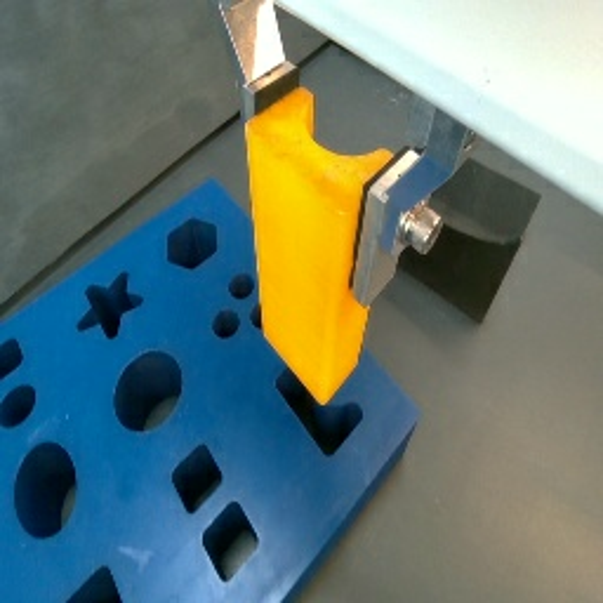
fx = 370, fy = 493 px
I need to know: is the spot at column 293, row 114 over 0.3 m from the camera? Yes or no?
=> No
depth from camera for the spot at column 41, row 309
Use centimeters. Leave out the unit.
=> 26.5
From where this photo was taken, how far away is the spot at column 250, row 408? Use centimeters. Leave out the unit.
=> 22.6
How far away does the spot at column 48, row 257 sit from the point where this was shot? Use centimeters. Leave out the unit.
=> 34.2
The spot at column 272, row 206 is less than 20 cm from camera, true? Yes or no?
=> Yes
